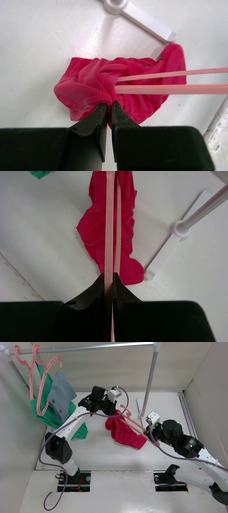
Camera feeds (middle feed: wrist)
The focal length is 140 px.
Q: Looking at this photo, what's the depth of the cloth located at (96, 224)? Round it. Say it as you would aloud.
A: thirty-six centimetres
Q: Identify the one closer to the camera: the thin pink bar located at (109, 224) or the point at (201, 213).
A: the thin pink bar located at (109, 224)
Q: Camera-to-point at (96, 233) range? Round it. Say it as you would aloud.
A: thirty-seven centimetres
Q: Camera distance of the point at (35, 219)? Round it. Say it as you would aloud.
A: forty-two centimetres
Q: Does the point at (6, 295) lie farther from the camera than the point at (220, 235)? (yes/no)
A: no
Q: In the actual world, the cloth located at (96, 224) is how far from the thin pink bar located at (109, 224)? Round it. Say it as you would aloud.
A: twenty-three centimetres
